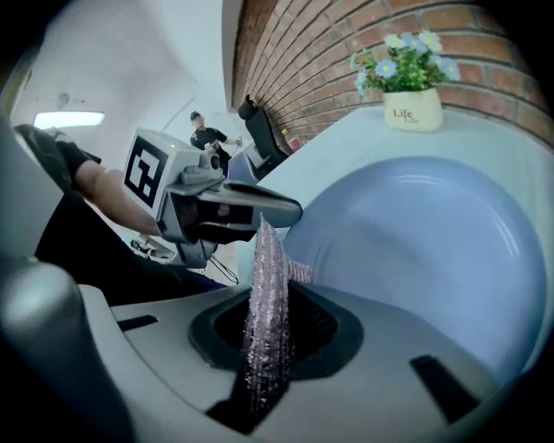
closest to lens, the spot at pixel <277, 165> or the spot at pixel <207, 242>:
the spot at pixel <207, 242>
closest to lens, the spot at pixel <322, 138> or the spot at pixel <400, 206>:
the spot at pixel <400, 206>
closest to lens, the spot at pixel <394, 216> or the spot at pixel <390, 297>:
the spot at pixel <390, 297>
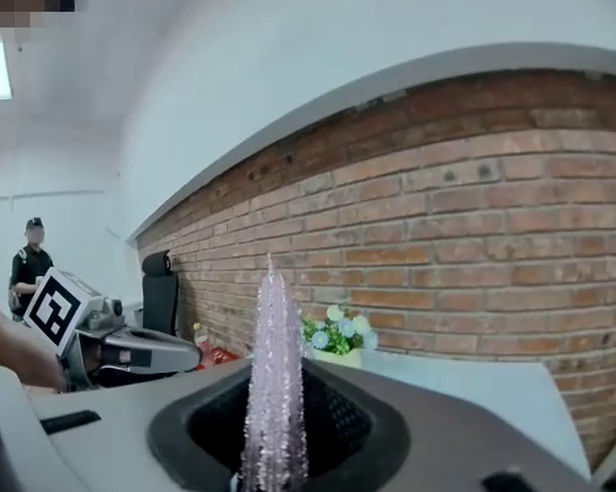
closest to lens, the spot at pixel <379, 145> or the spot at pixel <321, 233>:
the spot at pixel <379, 145>
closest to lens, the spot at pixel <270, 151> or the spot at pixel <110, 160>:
the spot at pixel <270, 151>
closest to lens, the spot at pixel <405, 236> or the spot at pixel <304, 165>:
the spot at pixel <405, 236>
